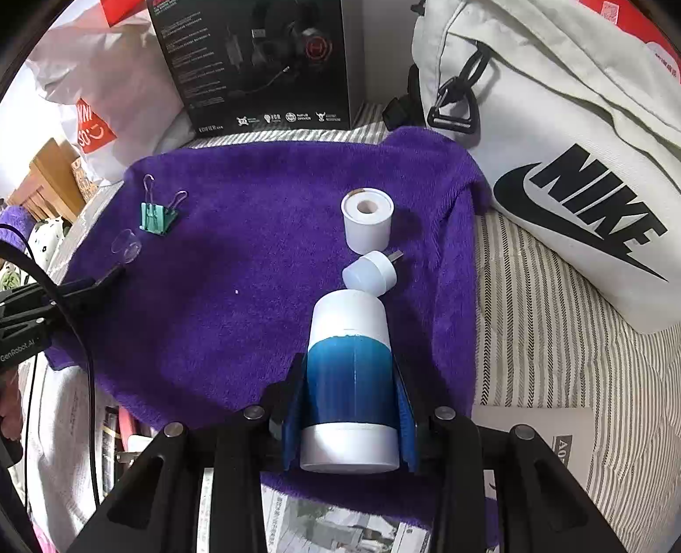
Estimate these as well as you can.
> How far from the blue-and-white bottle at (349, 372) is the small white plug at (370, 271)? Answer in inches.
2.3 in
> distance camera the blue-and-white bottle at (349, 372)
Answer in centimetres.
9.2 cm
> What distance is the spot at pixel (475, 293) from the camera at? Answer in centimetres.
11.6 cm
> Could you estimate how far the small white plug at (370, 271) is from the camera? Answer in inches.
5.4 in
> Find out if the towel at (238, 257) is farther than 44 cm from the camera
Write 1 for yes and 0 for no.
0
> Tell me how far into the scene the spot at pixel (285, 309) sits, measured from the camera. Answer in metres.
0.155 m
